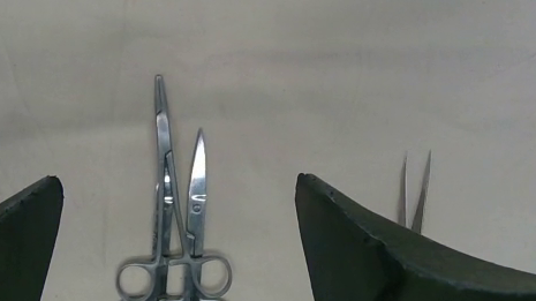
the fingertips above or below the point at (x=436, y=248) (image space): above
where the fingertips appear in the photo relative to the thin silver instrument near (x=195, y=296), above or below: above
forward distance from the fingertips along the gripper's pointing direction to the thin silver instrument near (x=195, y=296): 1.7cm
